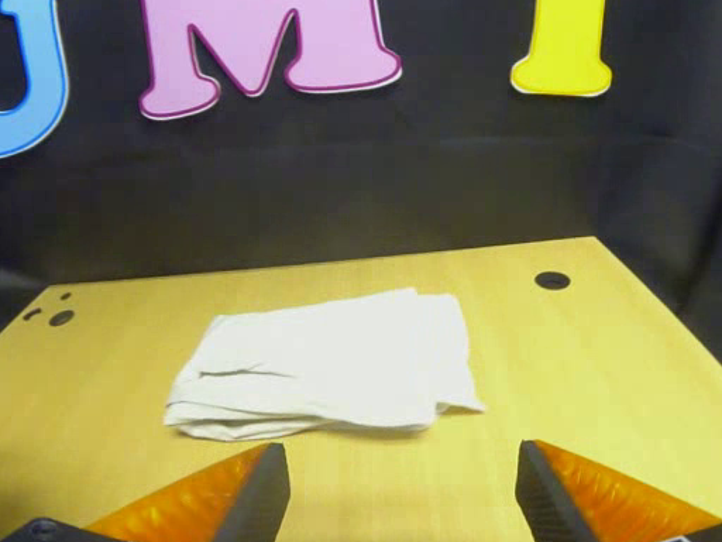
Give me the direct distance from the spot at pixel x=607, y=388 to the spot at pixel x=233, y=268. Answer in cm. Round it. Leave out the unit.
60
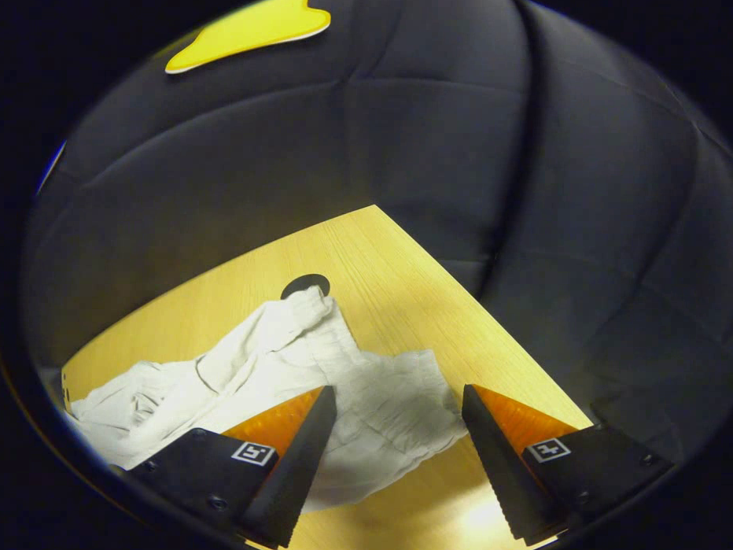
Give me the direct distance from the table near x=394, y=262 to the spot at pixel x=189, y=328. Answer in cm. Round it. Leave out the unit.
27
